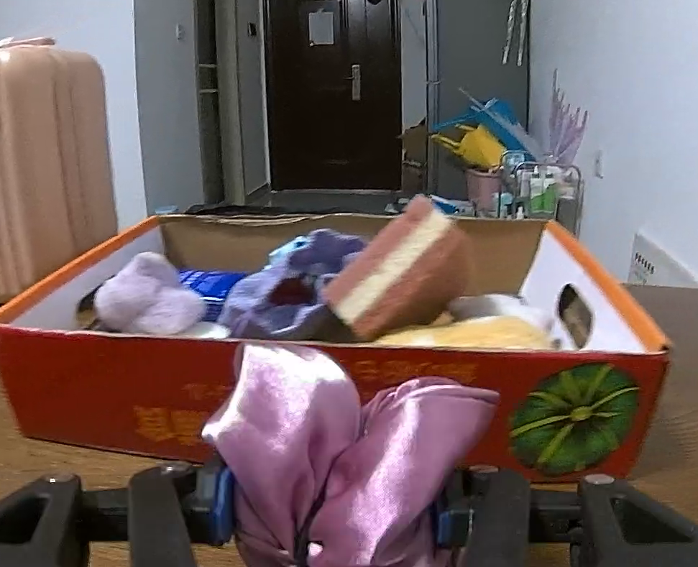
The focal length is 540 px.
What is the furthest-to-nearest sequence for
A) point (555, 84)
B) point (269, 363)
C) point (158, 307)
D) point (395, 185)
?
point (395, 185) → point (555, 84) → point (158, 307) → point (269, 363)

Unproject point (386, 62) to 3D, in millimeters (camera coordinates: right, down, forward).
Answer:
(331, -1917, 4353)

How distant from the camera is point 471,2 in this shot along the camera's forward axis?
2536 mm

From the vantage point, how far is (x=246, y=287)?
11.43 inches

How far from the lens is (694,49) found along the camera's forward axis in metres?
0.899

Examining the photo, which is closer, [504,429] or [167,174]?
[504,429]

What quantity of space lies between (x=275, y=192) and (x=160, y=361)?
184.73 inches

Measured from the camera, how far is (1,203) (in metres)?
0.377

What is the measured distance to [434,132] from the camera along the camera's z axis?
107.25 inches

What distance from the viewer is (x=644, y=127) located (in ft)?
4.019

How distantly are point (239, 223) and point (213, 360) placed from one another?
0.232 m

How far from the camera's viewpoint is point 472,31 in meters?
2.595

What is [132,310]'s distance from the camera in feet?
0.960

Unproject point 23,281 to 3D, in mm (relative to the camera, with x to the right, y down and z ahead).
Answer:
(-280, -6, 401)

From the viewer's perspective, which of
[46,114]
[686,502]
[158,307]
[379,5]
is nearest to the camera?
[686,502]

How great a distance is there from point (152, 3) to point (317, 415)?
301.8 centimetres

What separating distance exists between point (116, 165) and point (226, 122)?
4.563 feet

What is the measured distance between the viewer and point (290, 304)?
10.46 inches

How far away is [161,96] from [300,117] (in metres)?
2.012

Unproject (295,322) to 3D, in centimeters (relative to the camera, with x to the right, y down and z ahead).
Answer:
(-2.7, 1.9, 26.3)

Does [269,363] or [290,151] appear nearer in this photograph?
[269,363]

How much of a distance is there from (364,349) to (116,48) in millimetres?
2765

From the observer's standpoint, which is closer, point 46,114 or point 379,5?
point 46,114
